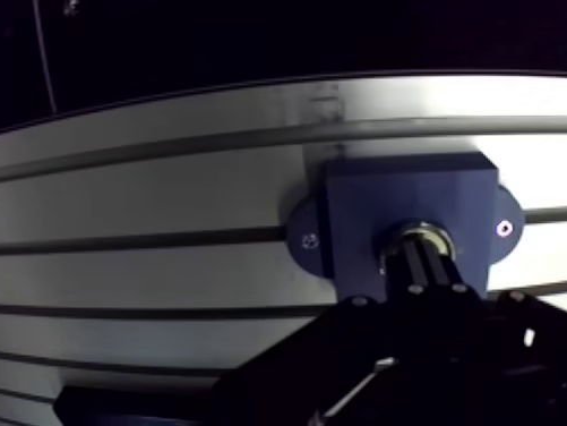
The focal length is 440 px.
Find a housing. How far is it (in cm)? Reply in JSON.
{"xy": [406, 190], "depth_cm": 18.3}
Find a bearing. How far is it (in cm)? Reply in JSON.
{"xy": [426, 230], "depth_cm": 18.2}
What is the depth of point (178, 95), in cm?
18.7
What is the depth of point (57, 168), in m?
0.204
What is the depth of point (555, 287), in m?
0.237
